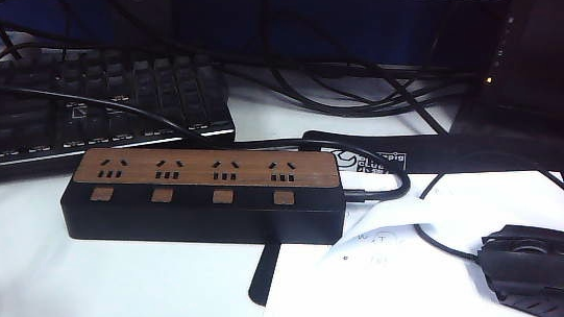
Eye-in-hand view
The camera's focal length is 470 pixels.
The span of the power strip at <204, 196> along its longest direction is eight inches.
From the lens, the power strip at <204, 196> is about thirteen inches away.
